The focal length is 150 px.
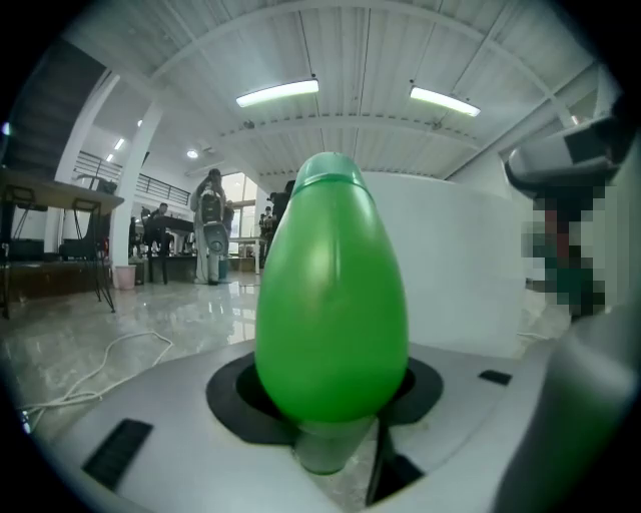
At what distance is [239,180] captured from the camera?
6.593 meters

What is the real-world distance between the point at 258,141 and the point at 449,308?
162.45 inches

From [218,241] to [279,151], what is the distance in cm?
283.7

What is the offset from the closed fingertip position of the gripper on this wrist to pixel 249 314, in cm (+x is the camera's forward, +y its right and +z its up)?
(80.9, -50.9, -32.2)

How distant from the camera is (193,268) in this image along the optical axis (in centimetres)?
214.7

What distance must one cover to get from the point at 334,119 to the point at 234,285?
3.199 meters

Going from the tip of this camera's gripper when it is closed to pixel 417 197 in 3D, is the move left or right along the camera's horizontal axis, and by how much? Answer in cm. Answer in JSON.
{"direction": "right", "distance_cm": 20.4}

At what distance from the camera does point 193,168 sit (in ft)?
18.475

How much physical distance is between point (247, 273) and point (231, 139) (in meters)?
2.951

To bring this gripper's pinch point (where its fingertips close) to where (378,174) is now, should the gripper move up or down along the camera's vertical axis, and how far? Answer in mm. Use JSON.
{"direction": "up", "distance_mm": 245}

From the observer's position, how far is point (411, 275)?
30.9cm

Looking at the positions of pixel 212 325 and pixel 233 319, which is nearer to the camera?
pixel 212 325

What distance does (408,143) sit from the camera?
2.710m

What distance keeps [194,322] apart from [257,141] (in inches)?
147.14

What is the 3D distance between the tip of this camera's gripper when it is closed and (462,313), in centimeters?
39.6

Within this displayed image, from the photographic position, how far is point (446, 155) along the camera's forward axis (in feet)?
9.102

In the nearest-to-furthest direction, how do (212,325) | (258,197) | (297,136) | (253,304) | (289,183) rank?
1. (212,325)
2. (253,304)
3. (289,183)
4. (297,136)
5. (258,197)

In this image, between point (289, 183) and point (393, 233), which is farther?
point (289, 183)

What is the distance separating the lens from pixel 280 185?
511.1 cm

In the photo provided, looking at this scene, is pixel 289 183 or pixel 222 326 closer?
pixel 222 326

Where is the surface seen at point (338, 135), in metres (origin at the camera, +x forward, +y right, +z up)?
(2.732, 0.279, 2.626)

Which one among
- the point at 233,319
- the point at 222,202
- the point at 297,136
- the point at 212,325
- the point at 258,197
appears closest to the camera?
the point at 212,325

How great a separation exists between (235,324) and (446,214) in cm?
103.3

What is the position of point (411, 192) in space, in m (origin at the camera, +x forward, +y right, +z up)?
(0.307, 0.198, 0.150)

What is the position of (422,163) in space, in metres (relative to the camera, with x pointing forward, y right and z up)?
(3.363, 2.672, 2.598)

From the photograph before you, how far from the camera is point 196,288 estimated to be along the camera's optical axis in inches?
57.20

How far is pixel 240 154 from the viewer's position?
313.1cm
